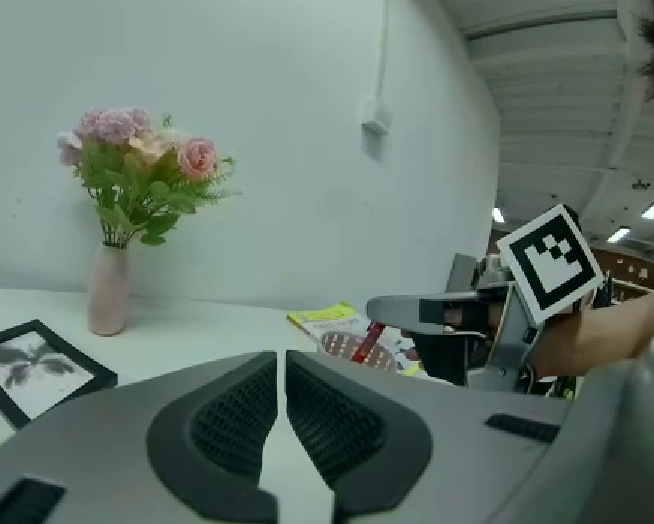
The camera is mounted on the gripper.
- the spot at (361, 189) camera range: 69 cm
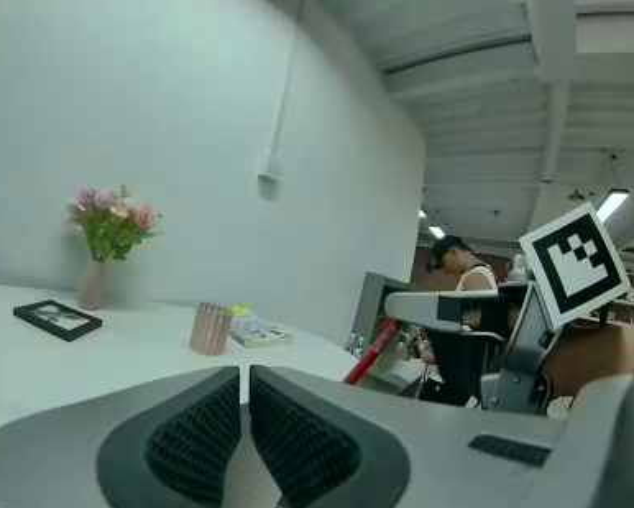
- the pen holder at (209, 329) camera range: 49 cm
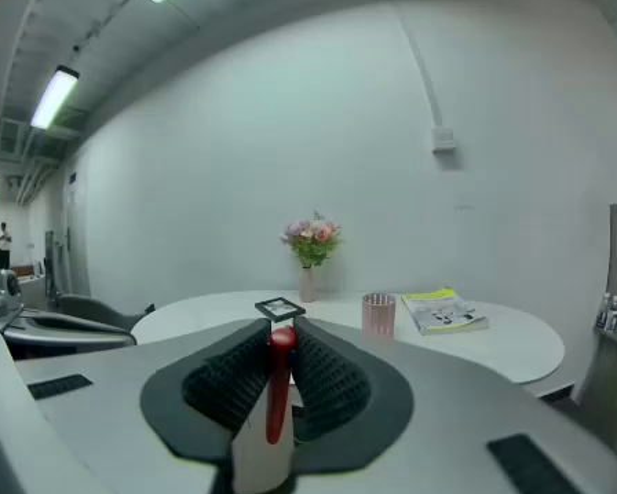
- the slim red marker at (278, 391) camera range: 11 cm
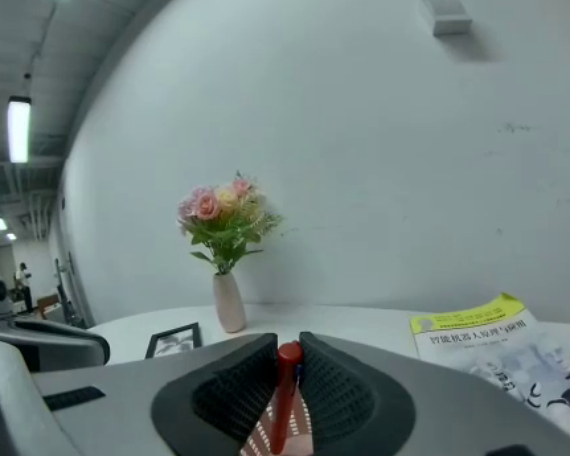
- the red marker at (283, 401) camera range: 10 cm
